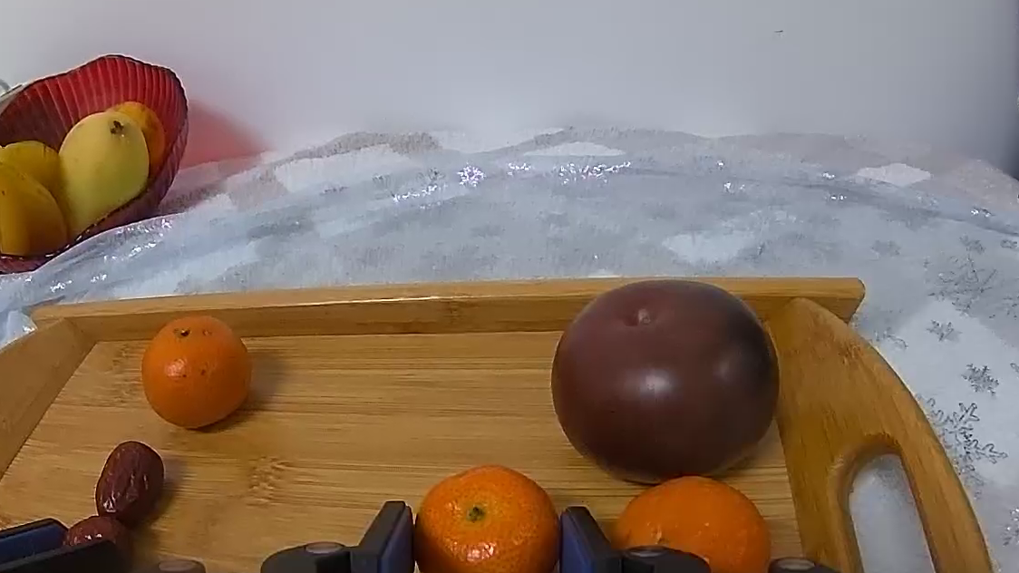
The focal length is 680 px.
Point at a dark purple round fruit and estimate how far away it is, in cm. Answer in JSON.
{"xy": [665, 382], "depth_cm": 17.1}
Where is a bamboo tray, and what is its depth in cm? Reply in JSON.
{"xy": [881, 403], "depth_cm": 16.9}
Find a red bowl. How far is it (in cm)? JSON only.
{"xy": [70, 94], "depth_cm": 49.2}
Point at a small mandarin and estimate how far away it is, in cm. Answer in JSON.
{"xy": [487, 536], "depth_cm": 13.5}
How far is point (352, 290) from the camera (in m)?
0.27
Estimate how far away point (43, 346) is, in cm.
27.3
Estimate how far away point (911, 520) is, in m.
0.17
